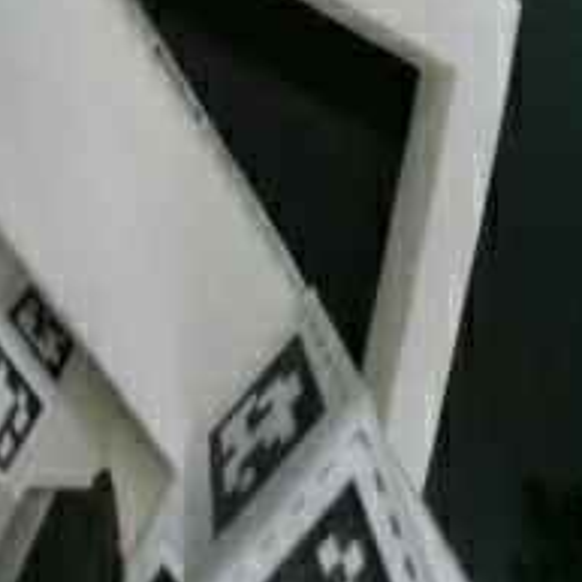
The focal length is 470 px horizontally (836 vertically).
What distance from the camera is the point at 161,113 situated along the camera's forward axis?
82 mm

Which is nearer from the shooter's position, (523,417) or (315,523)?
(315,523)

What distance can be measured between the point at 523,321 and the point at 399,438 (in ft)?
0.25

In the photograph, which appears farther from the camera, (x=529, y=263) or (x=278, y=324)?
(x=529, y=263)

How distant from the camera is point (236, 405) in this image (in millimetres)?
85

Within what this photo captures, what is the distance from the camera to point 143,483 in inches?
6.86

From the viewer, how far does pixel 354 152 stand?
0.621 feet

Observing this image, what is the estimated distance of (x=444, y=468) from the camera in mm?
216

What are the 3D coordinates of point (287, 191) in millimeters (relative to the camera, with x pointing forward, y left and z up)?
(187, 1, 22)

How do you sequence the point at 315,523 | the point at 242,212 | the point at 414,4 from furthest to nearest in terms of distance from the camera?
1. the point at 414,4
2. the point at 242,212
3. the point at 315,523

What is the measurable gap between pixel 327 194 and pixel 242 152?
0.115 ft

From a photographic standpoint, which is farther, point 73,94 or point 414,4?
point 414,4

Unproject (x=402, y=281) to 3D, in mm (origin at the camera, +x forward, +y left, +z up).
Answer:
(179, -42, 2)

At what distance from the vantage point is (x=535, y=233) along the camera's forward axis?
208 millimetres

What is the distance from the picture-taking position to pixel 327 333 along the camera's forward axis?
0.08 m

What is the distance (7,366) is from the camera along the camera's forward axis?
15.5 centimetres

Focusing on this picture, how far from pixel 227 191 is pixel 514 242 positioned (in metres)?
0.16

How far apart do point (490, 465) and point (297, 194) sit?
11.5 centimetres

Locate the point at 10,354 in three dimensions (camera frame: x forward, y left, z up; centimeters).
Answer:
(15.5, 9.1, -1.2)

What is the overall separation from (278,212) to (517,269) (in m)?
0.11

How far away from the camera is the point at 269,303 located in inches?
3.49

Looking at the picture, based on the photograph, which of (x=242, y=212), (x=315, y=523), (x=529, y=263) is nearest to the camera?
(x=315, y=523)
